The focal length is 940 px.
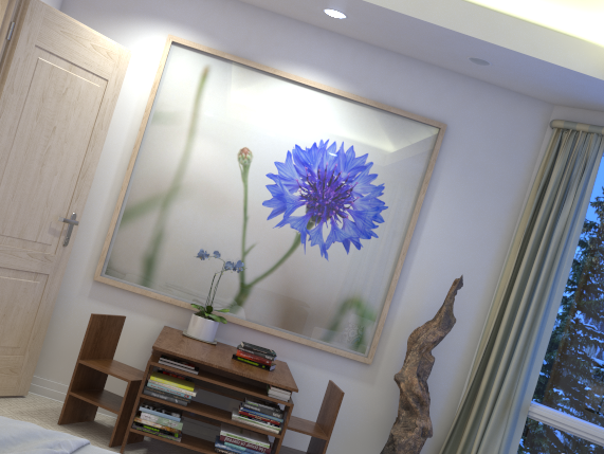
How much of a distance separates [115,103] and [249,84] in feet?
2.52

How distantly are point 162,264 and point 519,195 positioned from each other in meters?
2.12

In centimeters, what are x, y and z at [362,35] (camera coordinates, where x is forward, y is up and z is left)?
(532, 107, -34)

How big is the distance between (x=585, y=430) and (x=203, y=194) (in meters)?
2.48

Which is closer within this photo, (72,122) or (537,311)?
(72,122)

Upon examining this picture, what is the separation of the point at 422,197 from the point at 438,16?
1.18 metres

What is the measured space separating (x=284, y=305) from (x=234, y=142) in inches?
38.7

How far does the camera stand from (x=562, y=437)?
514cm

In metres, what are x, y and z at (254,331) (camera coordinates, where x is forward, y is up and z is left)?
(5.42, -0.61, 0.28)

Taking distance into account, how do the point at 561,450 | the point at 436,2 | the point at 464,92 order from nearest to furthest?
the point at 436,2
the point at 561,450
the point at 464,92

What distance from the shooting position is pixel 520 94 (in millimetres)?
5542

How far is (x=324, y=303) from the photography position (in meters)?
5.45

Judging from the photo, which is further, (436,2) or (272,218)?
(272,218)

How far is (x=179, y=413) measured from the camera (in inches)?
179

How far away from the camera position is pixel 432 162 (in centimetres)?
547

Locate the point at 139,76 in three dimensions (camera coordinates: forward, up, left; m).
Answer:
(5.36, 0.86, 0.93)

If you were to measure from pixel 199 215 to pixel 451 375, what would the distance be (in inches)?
68.9

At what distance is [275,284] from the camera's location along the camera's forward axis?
17.8 feet

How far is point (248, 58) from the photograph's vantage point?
541cm

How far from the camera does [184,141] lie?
5.37m

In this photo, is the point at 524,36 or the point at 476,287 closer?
the point at 524,36

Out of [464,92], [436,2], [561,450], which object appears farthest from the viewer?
[464,92]

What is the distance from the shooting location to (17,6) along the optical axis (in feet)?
14.7
